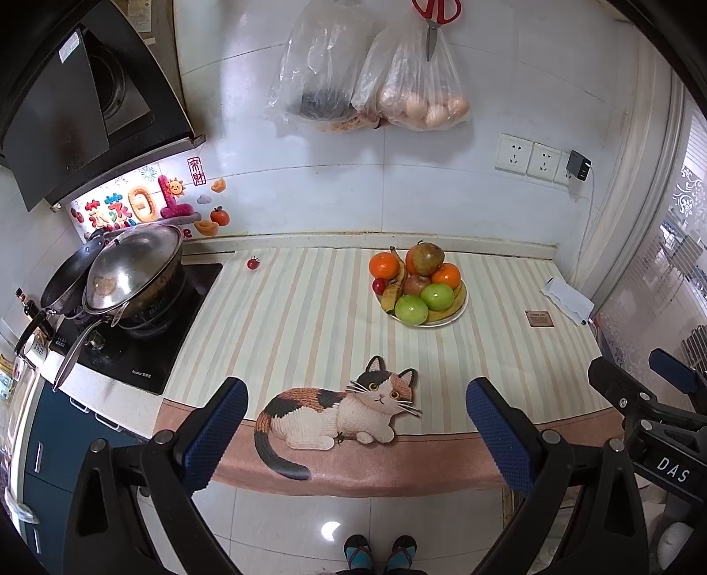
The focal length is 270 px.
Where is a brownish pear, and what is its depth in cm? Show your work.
Position in the image: (425, 257)
Endpoints: (413, 246), (436, 269)
Span in the image = sqrt((436 - 413)**2 + (269 - 246)**2) = 33 px
True span ~ 6.2 cm
Distance = focal length * true span / span in the image = 270 * 6.2 / 33 = 50.7 cm
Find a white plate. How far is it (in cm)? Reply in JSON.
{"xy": [445, 322], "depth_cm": 51.2}
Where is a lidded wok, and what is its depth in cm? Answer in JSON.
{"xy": [133, 270], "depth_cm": 43.4}
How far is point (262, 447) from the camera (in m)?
0.38
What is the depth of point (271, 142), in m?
0.52
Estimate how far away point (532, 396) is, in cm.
41.8
